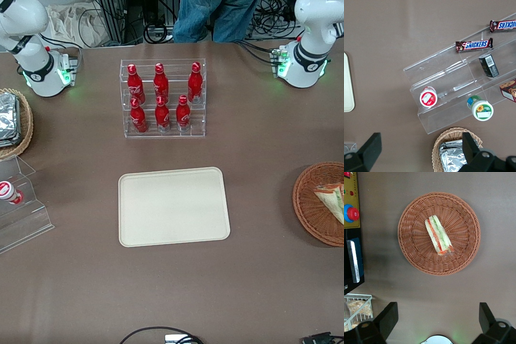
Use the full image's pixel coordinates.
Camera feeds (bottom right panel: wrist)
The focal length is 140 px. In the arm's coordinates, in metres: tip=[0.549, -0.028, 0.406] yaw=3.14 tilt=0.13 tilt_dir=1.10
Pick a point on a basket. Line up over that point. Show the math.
Basket: pixel (411, 249)
Spot straight below the gripper: (451, 249)
Error right in the picture: about -0.158 m
Error up in the picture: about -0.013 m
Picture right, in the arm's axes = (cos(yaw), sin(yaw)) = (cos(3.14), sin(3.14)) = (-1.000, 0.002)
Picture up, in the arm's axes = (-sin(yaw), cos(yaw)) = (-0.002, -1.000)
Move = error right * picture right + error up * picture up = -0.158 * (-1.000, 0.002) + (-0.013) * (-0.002, -1.000) = (0.158, 0.013) m
New position = tip + move = (0.549, -0.028) + (0.158, 0.013) = (0.707, -0.015) m
Distance to move = sqrt(0.158^2 + 0.013^2) = 0.159 m
Already lined up (within 0.02 m)? 0.159 >= 0.02, so no
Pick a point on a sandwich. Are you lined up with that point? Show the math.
Sandwich: pixel (439, 235)
Spot straight below the gripper: (451, 249)
Error right in the picture: about -0.039 m
Error up in the picture: about 0.045 m
Picture right, in the arm's axes = (cos(yaw), sin(yaw)) = (cos(3.14), sin(3.14)) = (-1.000, 0.002)
Picture up, in the arm's axes = (-sin(yaw), cos(yaw)) = (-0.002, -1.000)
Move = error right * picture right + error up * picture up = -0.039 * (-1.000, 0.002) + 0.045 * (-0.002, -1.000) = (0.039, -0.045) m
New position = tip + move = (0.549, -0.028) + (0.039, -0.045) = (0.588, -0.073) m
Distance to move = sqrt(0.039^2 + (-0.045)^2) = 0.060 m
Lined up (within 0.02 m)? 0.060 >= 0.02, so no
